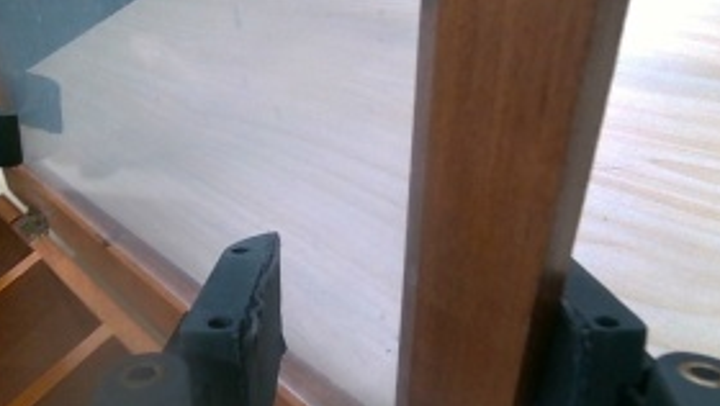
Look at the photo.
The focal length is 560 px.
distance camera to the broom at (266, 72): No broom visible
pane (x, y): (235, 116)
